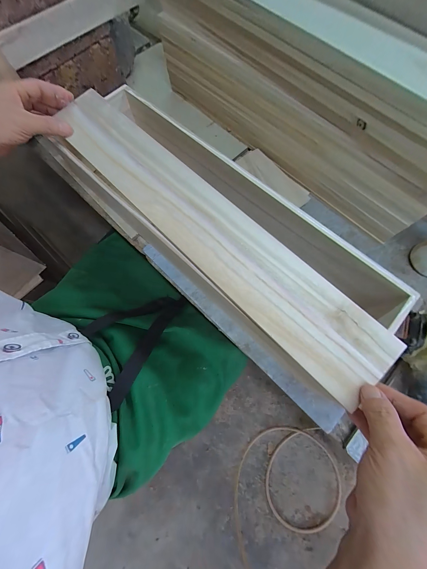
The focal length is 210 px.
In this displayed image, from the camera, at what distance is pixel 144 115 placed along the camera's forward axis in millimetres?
386

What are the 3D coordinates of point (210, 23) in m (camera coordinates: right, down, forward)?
(-0.005, -0.403, 0.331)

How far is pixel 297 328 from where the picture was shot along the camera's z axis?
0.228m

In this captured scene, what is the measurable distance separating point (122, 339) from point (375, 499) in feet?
1.109

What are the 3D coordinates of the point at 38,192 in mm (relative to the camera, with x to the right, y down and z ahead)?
(-981, -514, 1200)

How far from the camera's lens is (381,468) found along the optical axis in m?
0.148

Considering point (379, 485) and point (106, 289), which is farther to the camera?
point (106, 289)

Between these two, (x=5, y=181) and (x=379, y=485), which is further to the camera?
(x=5, y=181)

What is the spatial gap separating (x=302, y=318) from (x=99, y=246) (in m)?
0.480

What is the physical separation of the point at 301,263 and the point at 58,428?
0.903 feet

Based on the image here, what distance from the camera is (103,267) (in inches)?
18.12

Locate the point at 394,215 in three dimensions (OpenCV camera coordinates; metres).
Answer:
(0.276, -0.106, 0.326)

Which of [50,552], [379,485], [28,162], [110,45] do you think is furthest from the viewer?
[28,162]

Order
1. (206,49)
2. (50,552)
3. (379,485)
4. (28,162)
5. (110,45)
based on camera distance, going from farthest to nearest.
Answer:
(28,162) > (110,45) > (206,49) > (379,485) > (50,552)

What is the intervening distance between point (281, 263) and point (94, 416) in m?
0.240

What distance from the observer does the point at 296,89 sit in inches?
11.80

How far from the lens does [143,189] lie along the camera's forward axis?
285 mm

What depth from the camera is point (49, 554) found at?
0.123 m

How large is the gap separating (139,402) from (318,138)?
1.576ft

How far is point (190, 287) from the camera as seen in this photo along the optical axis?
35.6cm

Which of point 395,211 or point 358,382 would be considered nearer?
point 358,382

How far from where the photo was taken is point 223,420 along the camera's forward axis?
0.876 m

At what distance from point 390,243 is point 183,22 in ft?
1.748
